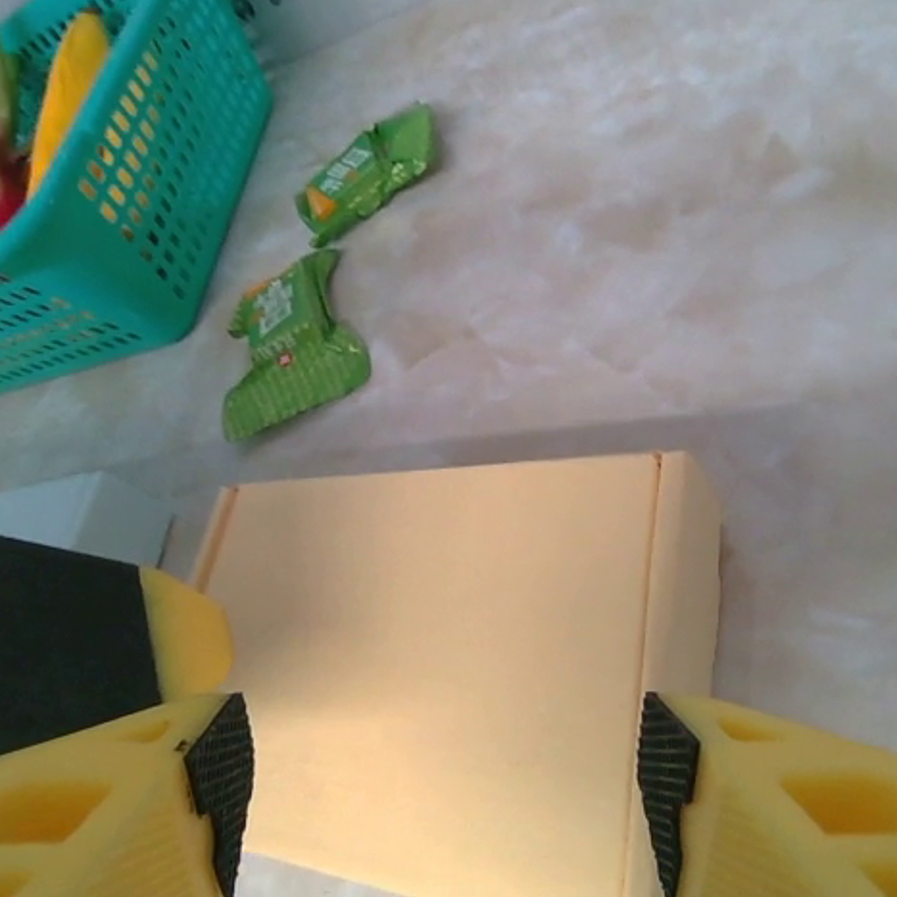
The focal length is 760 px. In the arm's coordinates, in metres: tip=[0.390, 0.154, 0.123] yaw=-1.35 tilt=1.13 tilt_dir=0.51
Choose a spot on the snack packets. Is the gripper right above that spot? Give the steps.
Snack packets: at (296, 346)
Where the gripper would land: (631, 807)
Offset right in the picture ≈ -0.124 m
Offset up in the picture ≈ 0.190 m
Picture right, in the arm's axes = (cos(yaw), sin(yaw)) = (cos(-1.35), sin(-1.35)) = (0.219, -0.976)
Picture up, in the arm's axes = (-sin(yaw), cos(yaw)) = (0.976, 0.219)
Move = offset right * picture right + offset up * picture up = -0.124 * (0.219, -0.976) + 0.190 * (0.976, 0.219) = (0.158, 0.163) m
Goal = tip + move = (0.390, 0.154) + (0.158, 0.163) = (0.548, 0.317) m
Distance to move = sqrt(0.158^2 + 0.163^2) = 0.227 m
Lined up (within 0.02 m)? 0.227 >= 0.02, so no
